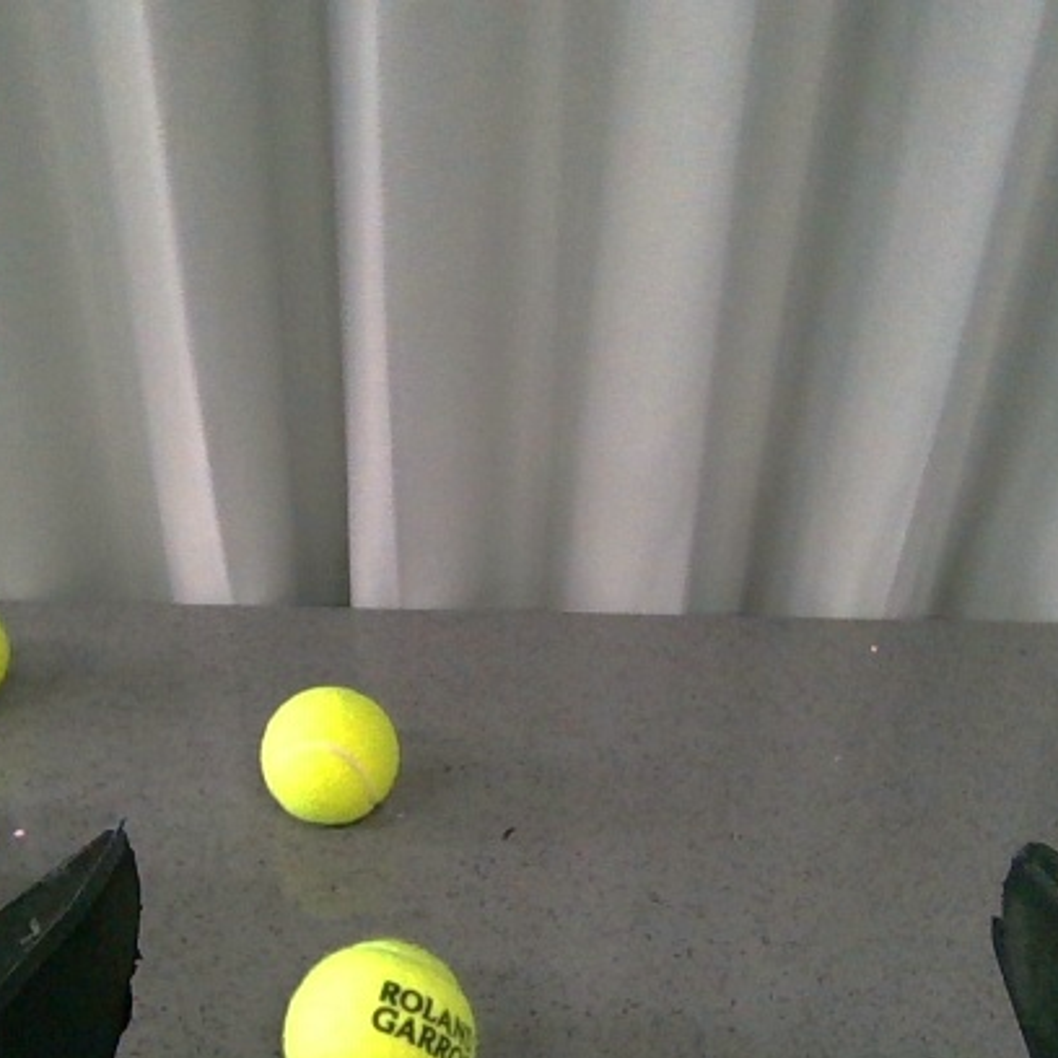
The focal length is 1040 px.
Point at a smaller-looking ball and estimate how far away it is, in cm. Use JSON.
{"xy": [333, 753], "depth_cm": 49.0}
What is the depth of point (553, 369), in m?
0.671
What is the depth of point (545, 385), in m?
0.677
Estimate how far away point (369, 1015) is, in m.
0.346
